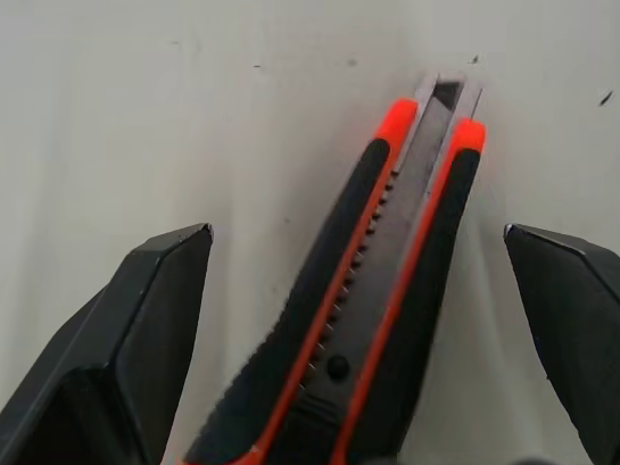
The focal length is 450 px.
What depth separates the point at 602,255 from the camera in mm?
73

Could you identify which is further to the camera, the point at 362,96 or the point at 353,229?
the point at 362,96

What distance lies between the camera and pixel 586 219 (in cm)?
11.5

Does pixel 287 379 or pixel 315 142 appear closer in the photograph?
pixel 287 379

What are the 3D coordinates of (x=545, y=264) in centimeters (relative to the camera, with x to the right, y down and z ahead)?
(4.5, 0.6, 8.5)

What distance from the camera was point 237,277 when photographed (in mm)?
114

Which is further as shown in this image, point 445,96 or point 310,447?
point 445,96

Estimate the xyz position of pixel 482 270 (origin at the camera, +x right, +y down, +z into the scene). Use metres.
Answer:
(0.043, 0.009, 0.112)

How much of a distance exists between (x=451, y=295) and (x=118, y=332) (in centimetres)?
7.8

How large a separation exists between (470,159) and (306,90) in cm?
5.6

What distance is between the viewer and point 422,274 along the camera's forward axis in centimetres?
9.6

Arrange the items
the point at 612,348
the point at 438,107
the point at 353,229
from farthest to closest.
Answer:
1. the point at 438,107
2. the point at 353,229
3. the point at 612,348

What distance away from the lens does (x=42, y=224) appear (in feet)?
0.412

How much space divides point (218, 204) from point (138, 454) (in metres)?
0.069

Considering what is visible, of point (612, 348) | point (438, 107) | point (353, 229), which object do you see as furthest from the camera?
point (438, 107)

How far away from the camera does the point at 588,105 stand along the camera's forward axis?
132 millimetres

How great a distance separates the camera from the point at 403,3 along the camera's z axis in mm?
156

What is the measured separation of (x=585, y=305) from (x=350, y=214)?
0.163 feet

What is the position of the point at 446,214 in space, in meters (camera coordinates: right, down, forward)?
(0.032, -0.004, 0.105)

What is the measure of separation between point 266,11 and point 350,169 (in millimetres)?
73

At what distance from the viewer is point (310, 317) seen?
0.294 ft

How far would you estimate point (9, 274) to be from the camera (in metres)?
0.120

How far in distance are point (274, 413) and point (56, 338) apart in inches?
1.43
